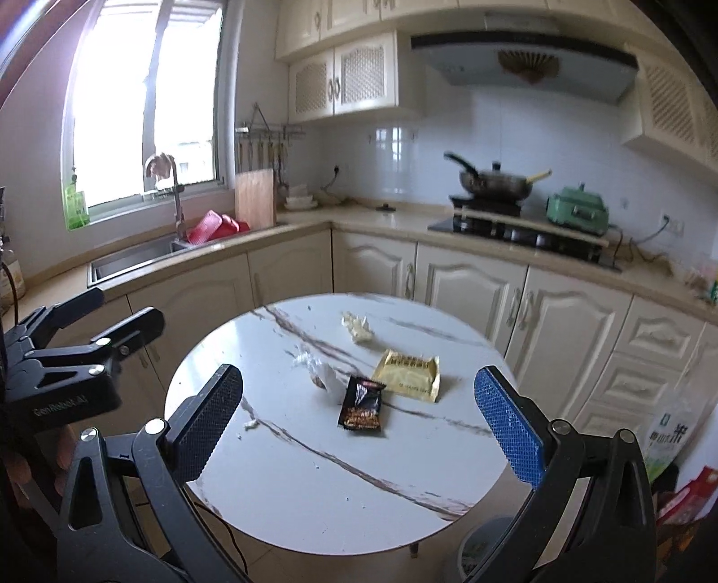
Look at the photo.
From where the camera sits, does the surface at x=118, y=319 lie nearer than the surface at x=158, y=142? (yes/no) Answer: Yes.
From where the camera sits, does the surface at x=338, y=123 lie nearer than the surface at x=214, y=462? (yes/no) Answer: No.
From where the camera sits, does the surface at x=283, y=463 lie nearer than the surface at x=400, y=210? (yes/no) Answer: Yes.
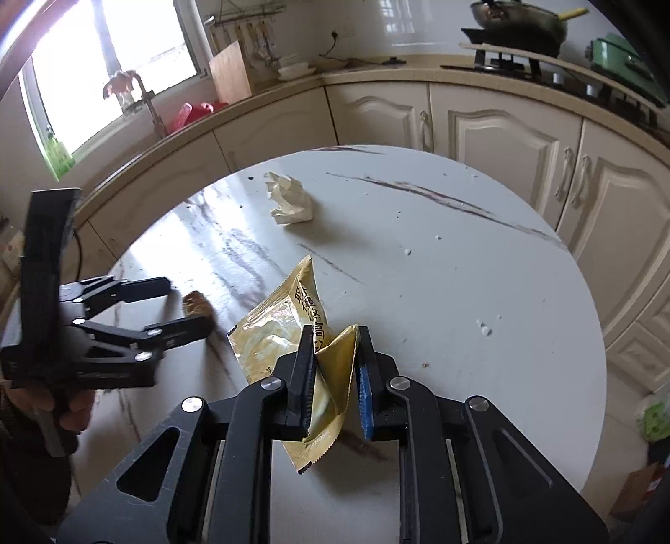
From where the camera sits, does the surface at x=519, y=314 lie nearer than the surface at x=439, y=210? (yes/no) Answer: Yes.
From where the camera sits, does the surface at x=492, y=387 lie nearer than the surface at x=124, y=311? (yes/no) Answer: Yes.
